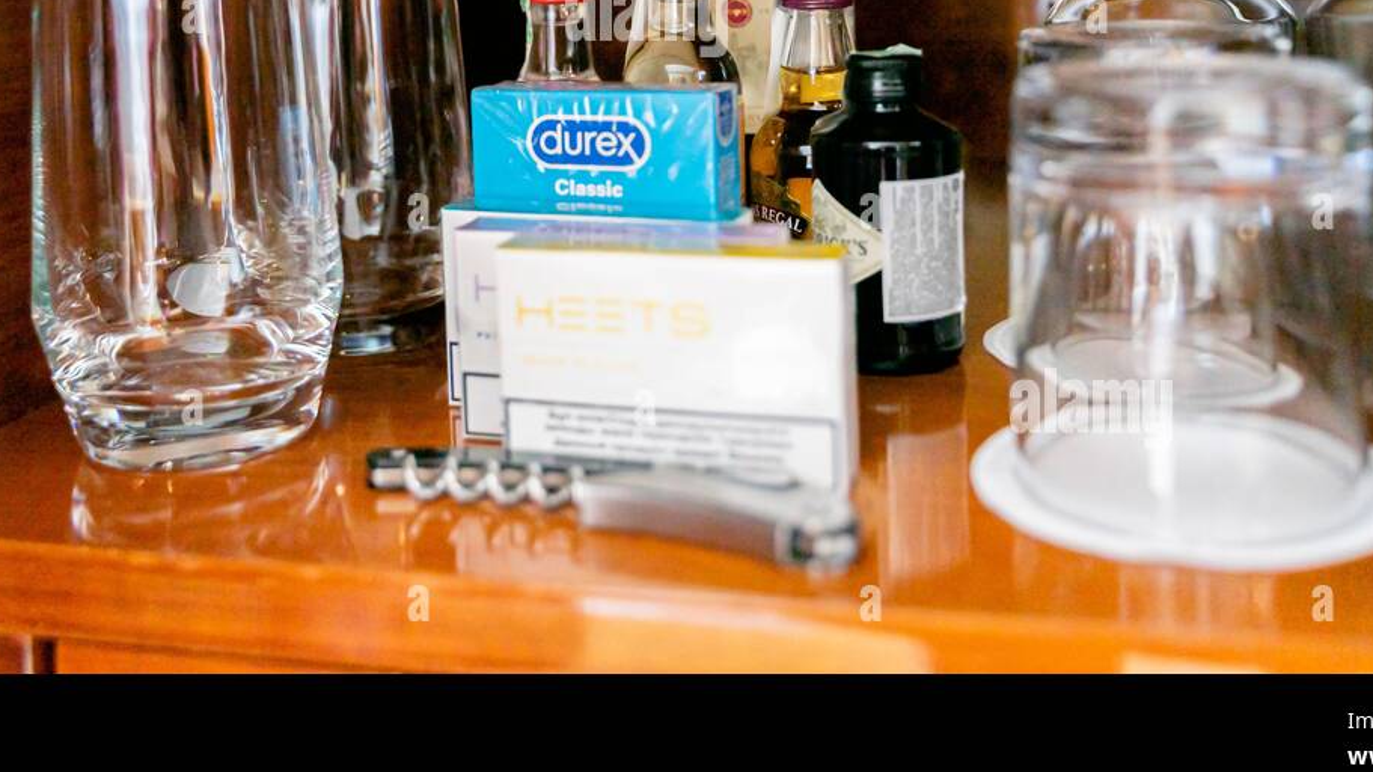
Range to the metal bottle opener? No need to be exact.
I'd estimate 448 millimeters.
Tell me how far into the scene the drinking glass seen at (178, 130) sits, measured from the camera. No need to be exact.
It's 494 millimeters away.
How far is the white coaster seen at (1345, 542) from where the picture was taken? No need to be exact.
Looks like 430 millimeters.
What is the direct line distance between the metal bottle opener seen at (639, 499) and the white coaster seen at (1345, 542)? No need to be exact.
Around 141 millimeters, point to point.
